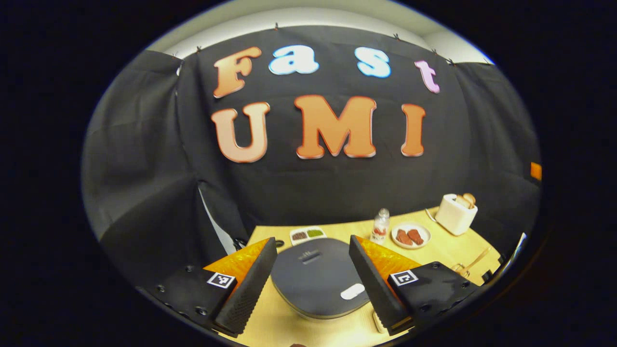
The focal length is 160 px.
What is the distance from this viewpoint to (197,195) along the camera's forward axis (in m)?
0.76

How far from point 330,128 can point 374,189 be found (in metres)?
0.40

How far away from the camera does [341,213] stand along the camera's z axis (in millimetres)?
780

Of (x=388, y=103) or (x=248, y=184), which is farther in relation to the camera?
(x=248, y=184)

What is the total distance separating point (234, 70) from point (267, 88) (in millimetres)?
248

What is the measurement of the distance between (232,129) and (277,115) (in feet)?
0.80

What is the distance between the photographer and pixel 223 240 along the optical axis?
940 millimetres

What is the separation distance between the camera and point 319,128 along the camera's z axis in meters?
0.63

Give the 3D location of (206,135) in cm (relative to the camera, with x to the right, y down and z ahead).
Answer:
(-57.0, -25.1, 68.7)

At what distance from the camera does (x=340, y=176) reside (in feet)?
2.33

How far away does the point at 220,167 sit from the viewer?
2.530ft

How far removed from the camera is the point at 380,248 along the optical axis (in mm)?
110

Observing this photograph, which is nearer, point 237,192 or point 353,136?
point 353,136

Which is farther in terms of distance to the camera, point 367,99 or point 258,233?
point 258,233

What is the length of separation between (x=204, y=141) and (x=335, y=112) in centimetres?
71.6

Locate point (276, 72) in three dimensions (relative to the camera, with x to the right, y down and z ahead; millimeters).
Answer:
(-151, -535, 549)

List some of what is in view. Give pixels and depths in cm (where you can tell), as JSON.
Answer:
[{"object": "white toaster", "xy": [455, 213]}, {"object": "closed grey rice cooker", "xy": [315, 279]}, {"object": "pale wooden bench", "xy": [434, 248]}, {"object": "small bottle", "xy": [381, 225], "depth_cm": 49.0}]

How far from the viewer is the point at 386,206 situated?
76.8 centimetres
